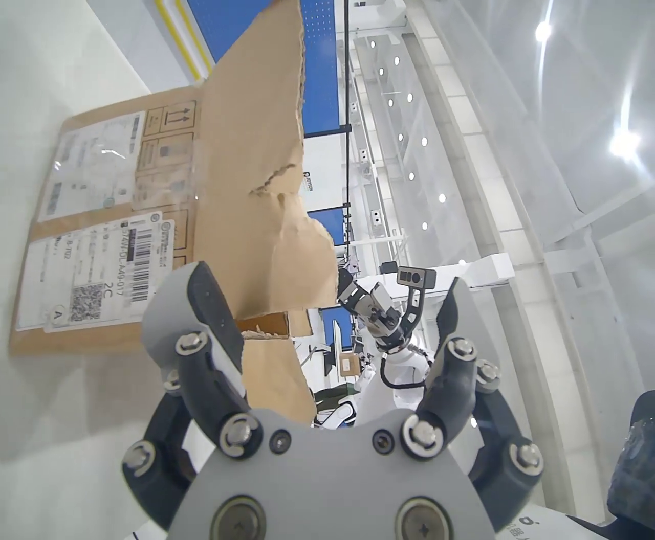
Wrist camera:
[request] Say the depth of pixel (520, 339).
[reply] In this image, the depth of pixel (520, 339) is roughly 453 cm.
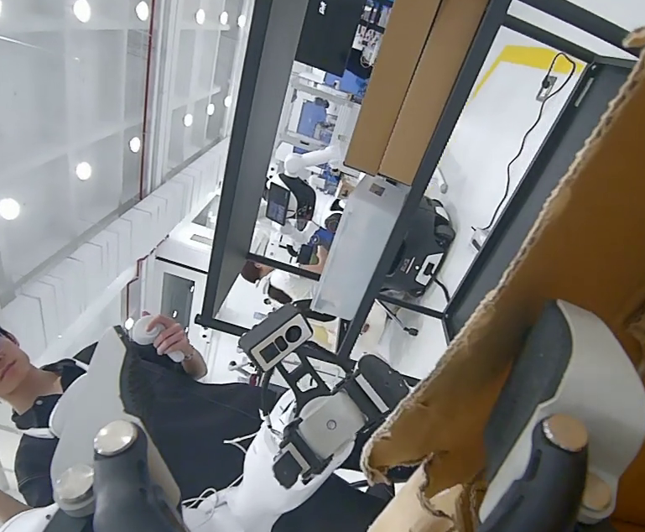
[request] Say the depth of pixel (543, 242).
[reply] In this image, the depth of pixel (543, 242) is roughly 10 cm.
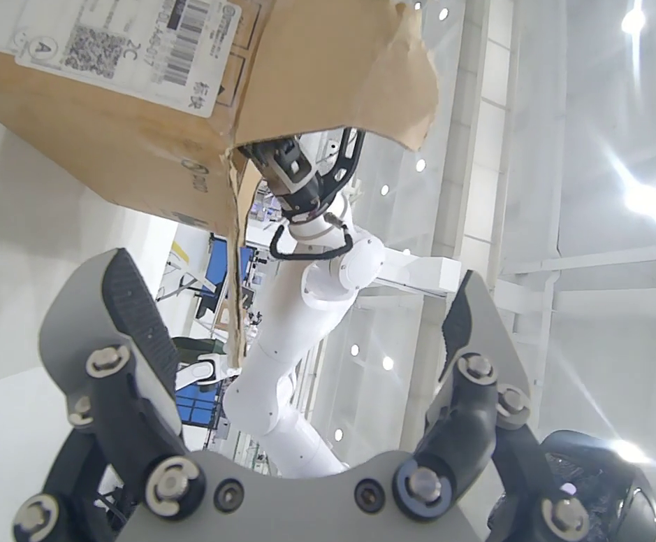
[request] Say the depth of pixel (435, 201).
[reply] In this image, the depth of pixel (435, 201) is roughly 568 cm.
